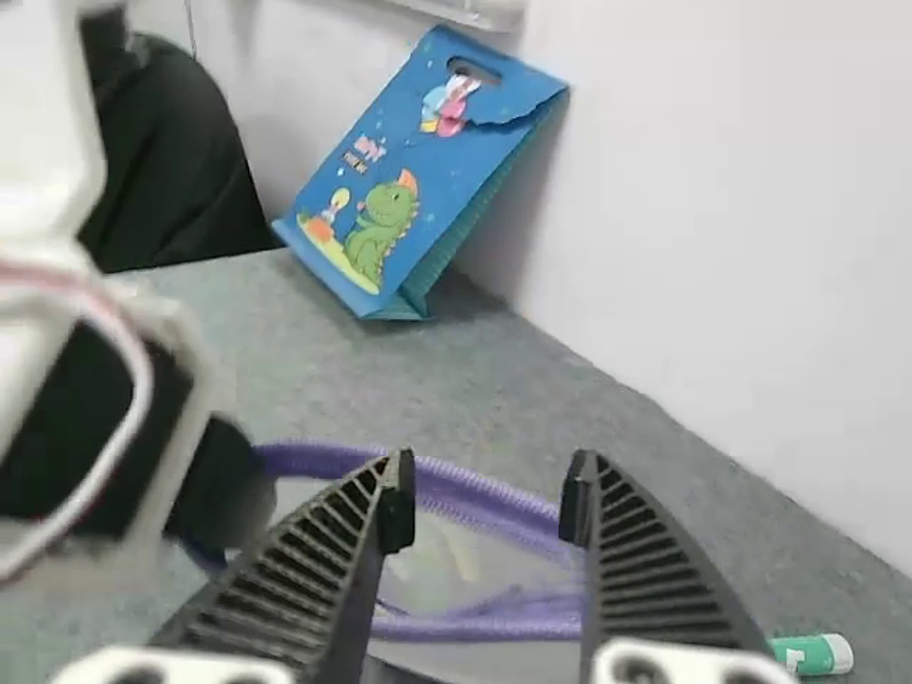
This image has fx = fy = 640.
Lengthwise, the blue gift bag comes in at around 10.2 inches.
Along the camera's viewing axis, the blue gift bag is 23.0 inches out.
